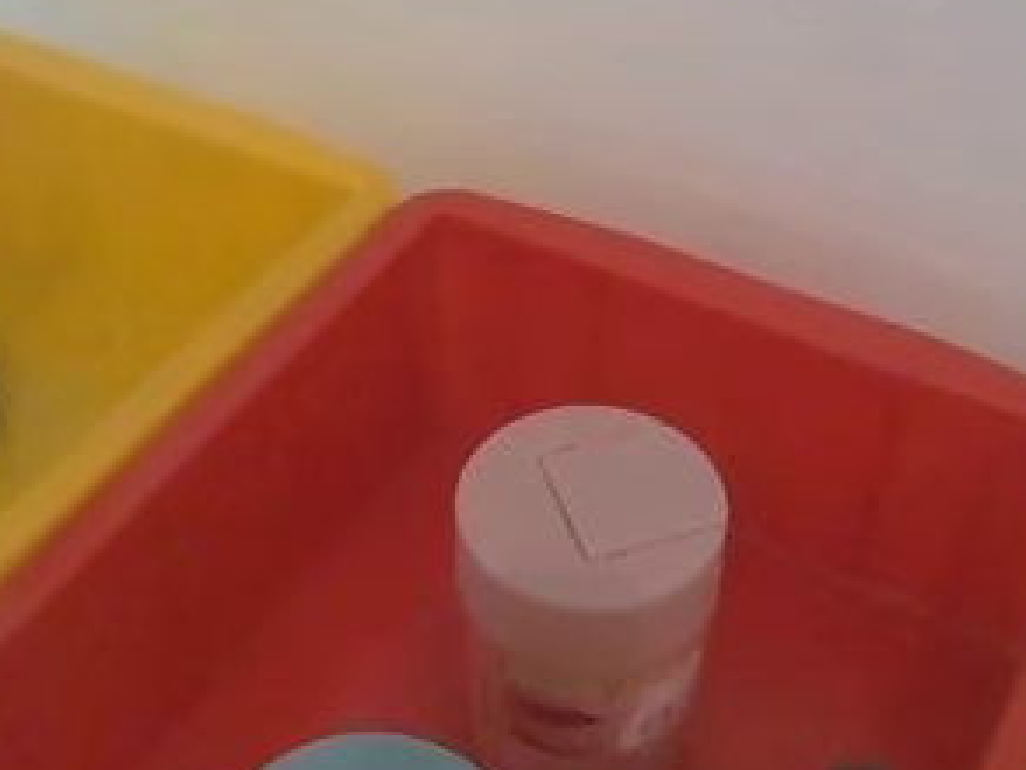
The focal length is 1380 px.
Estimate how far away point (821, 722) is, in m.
0.328
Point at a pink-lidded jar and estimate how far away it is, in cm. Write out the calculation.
Position in the image: (593, 512)
Endpoints: (470, 616), (709, 616)
Size in the image = 709 - 470 = 239 px
Actual size: about 4.6 cm
Depth = focal length * actual size / size in the image = 1380 * 4.6 / 239 = 26.6 cm
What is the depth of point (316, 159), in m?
0.374
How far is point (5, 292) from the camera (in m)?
0.439
